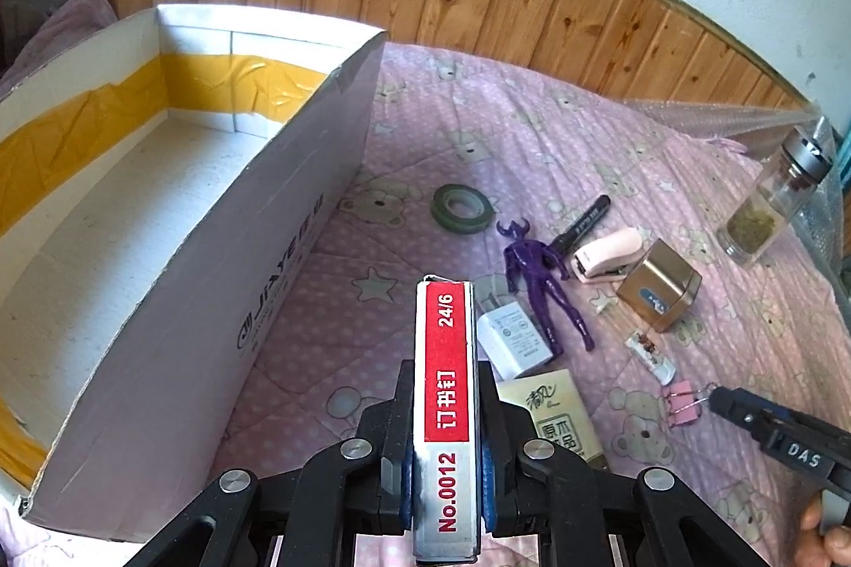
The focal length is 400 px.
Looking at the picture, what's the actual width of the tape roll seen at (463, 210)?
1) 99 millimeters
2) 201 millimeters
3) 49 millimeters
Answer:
3
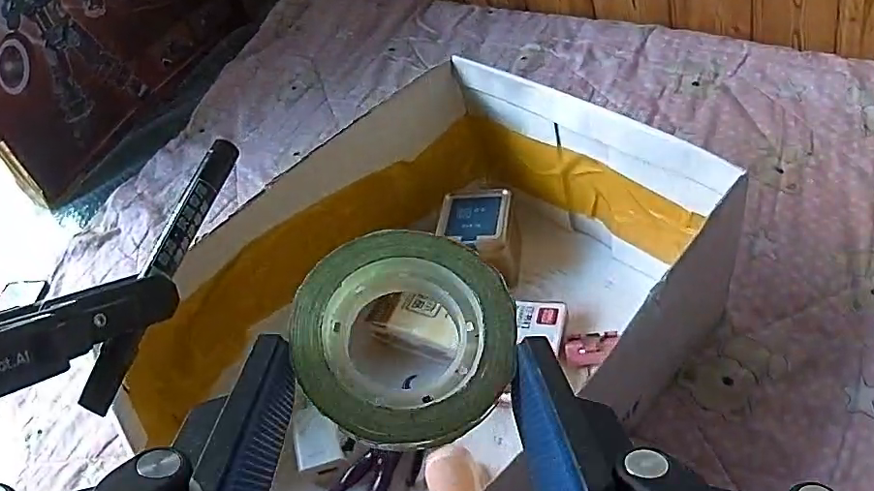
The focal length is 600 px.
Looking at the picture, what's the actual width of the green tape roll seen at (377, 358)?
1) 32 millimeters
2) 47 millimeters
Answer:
2
